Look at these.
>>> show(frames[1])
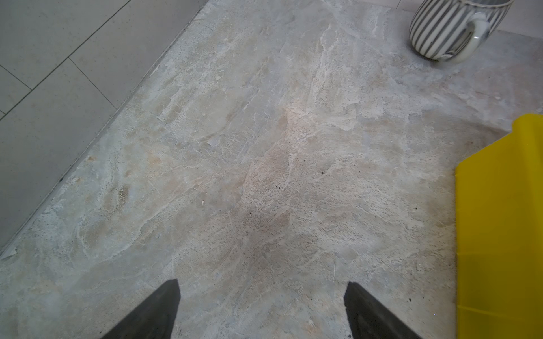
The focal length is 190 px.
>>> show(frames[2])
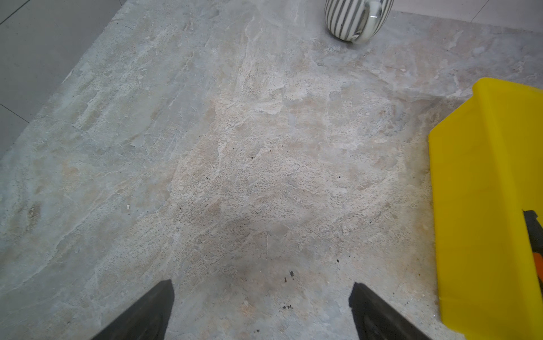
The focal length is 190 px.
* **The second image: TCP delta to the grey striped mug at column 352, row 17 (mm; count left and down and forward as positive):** [-135, -158, 290]
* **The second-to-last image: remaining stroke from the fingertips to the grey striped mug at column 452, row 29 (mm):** 243
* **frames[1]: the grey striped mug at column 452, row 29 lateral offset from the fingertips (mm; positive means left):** -253
